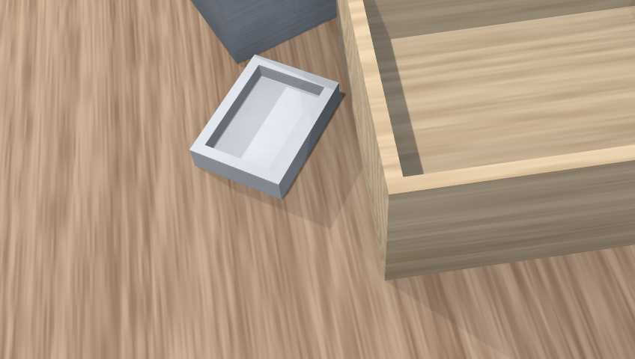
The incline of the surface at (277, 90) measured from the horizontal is 0 degrees.
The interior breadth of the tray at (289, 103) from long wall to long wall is 0.05 m.
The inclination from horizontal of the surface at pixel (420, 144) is 0 degrees.
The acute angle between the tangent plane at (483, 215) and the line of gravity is 0 degrees.
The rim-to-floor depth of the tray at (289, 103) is 0.01 m.
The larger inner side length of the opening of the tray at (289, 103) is 0.07 m.
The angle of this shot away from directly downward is 32 degrees.
